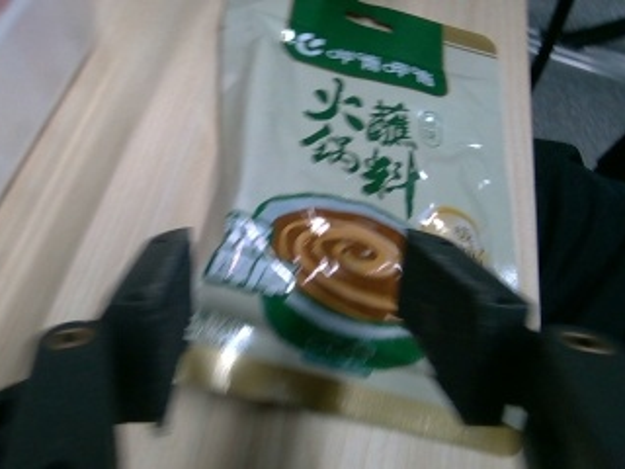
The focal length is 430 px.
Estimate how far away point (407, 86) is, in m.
0.18
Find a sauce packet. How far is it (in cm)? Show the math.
Pixel: (362, 147)
Opposite edges: (215, 200), (509, 237)
Size in pixels = √((509 - 215)² + (237 - 200)²) = 296 px
Actual size ≈ 10.8 cm
Depth = focal length · actual size / size in pixels = 430 · 10.8 / 296 = 15.7 cm
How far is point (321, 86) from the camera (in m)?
0.17
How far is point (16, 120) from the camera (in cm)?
13.1
